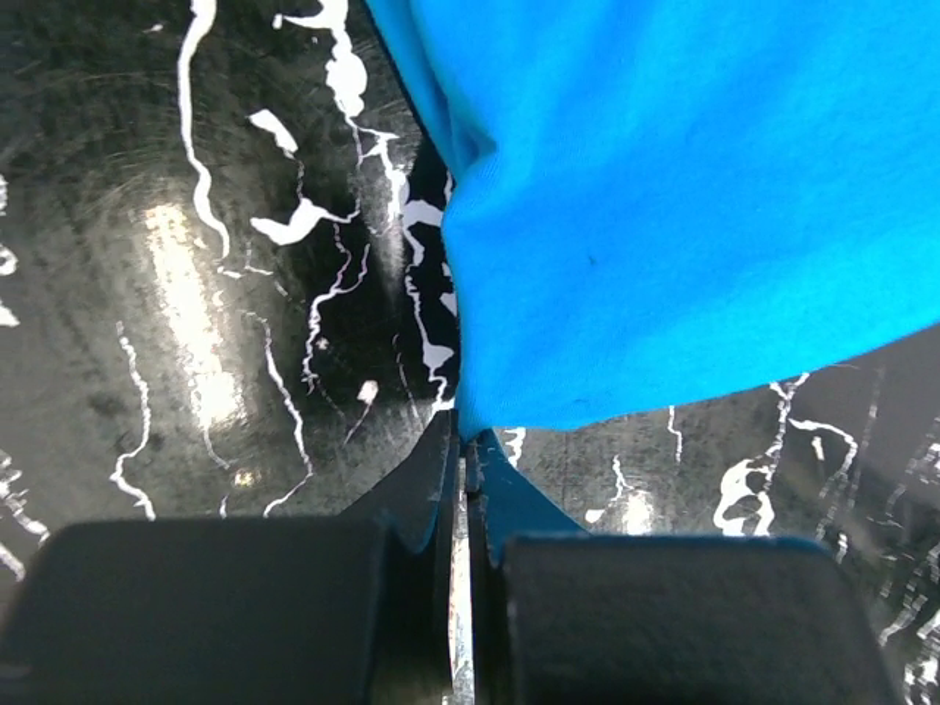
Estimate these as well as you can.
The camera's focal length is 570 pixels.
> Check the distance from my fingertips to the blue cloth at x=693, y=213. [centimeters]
About 7.6 centimeters straight-line.
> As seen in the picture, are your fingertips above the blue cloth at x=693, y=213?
No.
